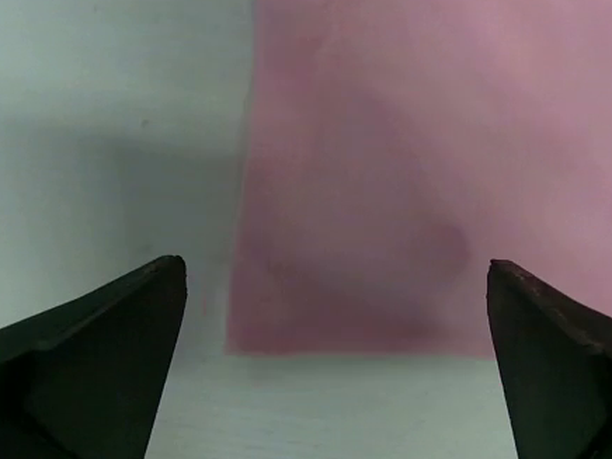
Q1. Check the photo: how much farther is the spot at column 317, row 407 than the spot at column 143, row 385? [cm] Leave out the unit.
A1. 8.3

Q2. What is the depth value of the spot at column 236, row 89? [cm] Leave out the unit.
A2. 15.4

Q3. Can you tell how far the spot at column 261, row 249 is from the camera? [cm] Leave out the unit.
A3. 17.8

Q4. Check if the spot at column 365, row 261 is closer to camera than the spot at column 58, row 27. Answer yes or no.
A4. no

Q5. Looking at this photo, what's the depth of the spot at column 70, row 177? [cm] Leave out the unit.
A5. 16.8

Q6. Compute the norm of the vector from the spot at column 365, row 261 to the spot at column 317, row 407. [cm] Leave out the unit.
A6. 6.6

